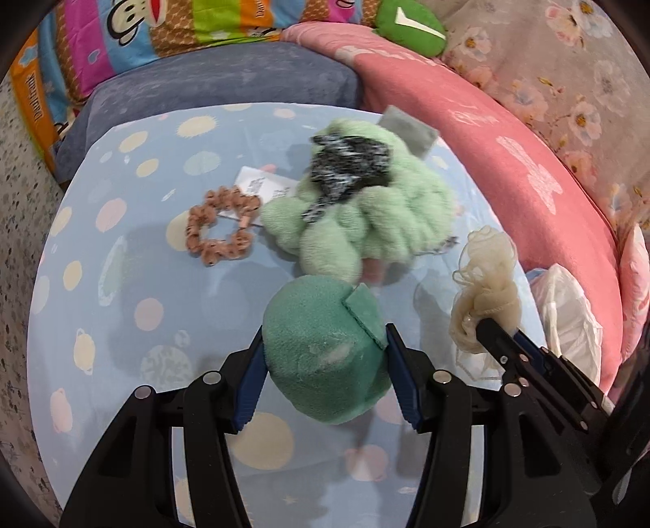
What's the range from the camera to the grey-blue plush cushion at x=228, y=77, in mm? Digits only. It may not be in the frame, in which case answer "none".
415
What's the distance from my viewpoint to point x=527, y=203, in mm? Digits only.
371
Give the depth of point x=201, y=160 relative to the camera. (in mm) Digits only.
267
